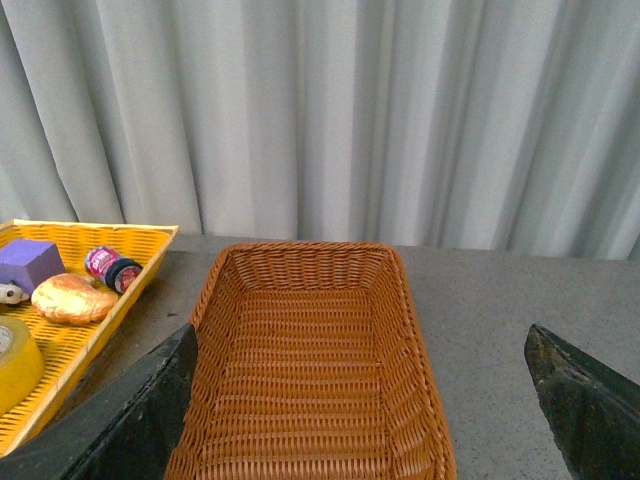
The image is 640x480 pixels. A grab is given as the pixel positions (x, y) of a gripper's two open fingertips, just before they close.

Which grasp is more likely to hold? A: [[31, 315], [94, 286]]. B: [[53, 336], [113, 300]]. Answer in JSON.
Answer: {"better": "A", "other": "slips"}

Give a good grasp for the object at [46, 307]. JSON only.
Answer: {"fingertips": [[45, 319], [96, 285]]}

